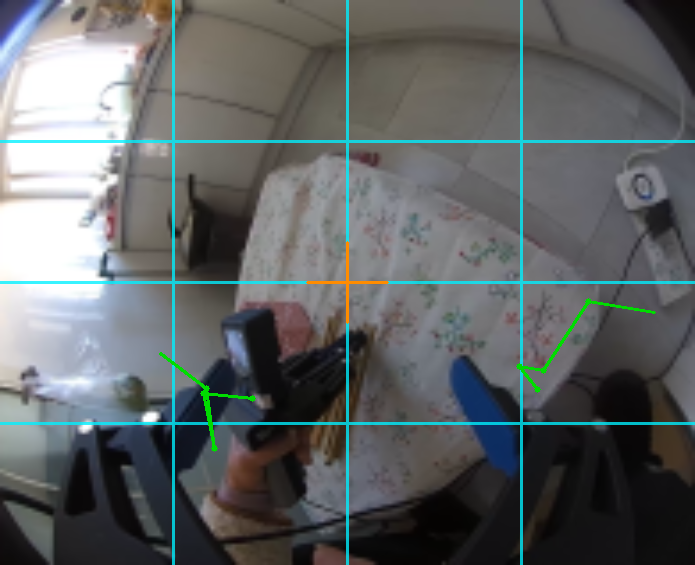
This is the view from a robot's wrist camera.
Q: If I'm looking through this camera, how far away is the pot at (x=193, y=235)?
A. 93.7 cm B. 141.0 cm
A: A
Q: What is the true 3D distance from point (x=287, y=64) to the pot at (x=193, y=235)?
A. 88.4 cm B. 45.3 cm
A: A
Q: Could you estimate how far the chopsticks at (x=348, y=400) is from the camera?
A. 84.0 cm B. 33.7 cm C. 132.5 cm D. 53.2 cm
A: B
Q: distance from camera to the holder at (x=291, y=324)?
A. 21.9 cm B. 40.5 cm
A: B
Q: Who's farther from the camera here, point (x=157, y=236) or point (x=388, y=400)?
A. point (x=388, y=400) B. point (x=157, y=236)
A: B
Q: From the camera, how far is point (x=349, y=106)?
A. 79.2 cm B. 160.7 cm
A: A
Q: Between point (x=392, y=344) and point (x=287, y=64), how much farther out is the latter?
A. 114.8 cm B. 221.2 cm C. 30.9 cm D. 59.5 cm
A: D
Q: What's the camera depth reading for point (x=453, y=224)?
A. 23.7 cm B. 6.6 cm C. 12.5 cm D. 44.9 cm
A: A
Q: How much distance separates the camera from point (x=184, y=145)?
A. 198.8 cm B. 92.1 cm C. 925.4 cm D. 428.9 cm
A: B
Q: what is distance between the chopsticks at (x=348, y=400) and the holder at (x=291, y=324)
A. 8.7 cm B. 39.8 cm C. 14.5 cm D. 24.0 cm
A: C
